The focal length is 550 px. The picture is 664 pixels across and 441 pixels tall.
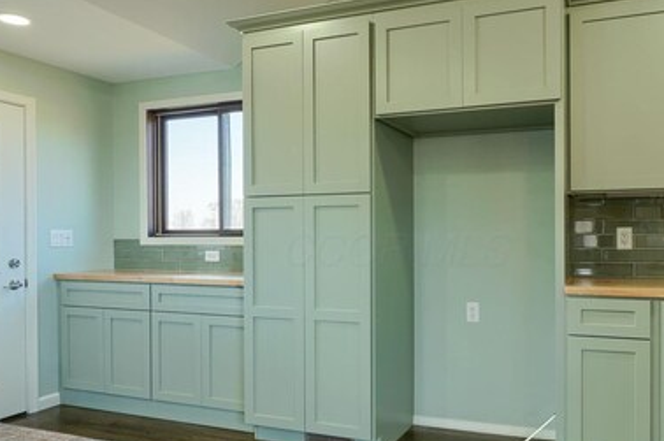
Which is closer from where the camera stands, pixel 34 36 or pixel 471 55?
pixel 471 55

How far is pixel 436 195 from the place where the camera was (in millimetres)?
3293

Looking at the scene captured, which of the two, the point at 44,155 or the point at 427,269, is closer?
the point at 427,269

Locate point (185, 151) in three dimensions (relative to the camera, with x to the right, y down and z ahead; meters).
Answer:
(-1.09, -0.51, 4.42)

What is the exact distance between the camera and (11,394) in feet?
12.7

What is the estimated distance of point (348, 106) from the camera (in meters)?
2.92

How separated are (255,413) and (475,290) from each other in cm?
145

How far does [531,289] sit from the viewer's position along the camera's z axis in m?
3.01

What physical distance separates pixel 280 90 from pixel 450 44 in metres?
0.97

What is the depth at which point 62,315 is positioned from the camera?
13.5 feet

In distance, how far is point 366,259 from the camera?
2.87 meters

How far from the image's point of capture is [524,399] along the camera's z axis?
3.02 metres

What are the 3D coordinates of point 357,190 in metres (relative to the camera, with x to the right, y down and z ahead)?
(0.14, -0.15, 2.89)

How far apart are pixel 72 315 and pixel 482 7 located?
3342 millimetres

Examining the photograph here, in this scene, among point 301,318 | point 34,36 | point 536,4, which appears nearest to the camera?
point 536,4

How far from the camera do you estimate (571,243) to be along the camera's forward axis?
2909 mm

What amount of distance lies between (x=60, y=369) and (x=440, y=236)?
113 inches

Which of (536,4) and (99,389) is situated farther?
(99,389)

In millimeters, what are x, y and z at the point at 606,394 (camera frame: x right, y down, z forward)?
(1231, 777, 2309)

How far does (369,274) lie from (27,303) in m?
2.53

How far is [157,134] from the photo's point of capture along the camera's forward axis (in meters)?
4.52

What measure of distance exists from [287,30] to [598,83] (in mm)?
1642

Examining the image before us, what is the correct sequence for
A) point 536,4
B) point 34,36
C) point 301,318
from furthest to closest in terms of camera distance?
1. point 34,36
2. point 301,318
3. point 536,4
